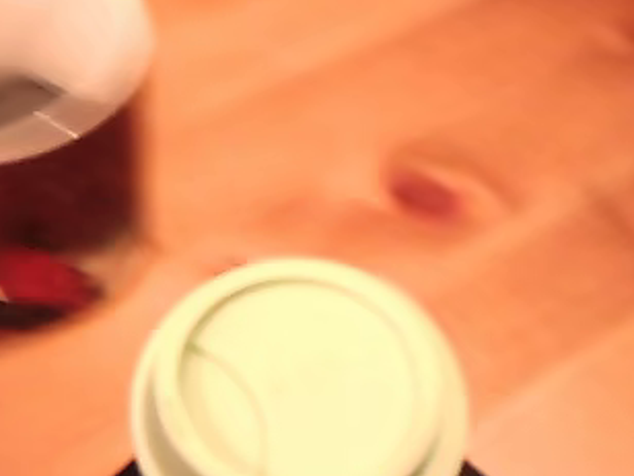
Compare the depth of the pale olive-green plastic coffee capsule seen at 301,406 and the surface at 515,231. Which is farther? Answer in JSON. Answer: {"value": "surface at 515,231"}
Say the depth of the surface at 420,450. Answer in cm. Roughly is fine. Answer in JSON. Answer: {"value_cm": 9}
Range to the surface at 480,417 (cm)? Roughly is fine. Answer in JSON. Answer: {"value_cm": 25}
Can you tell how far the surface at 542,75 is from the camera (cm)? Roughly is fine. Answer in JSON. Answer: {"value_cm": 34}
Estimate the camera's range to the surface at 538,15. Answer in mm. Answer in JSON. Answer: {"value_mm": 362}
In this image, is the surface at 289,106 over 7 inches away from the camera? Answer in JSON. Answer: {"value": true}
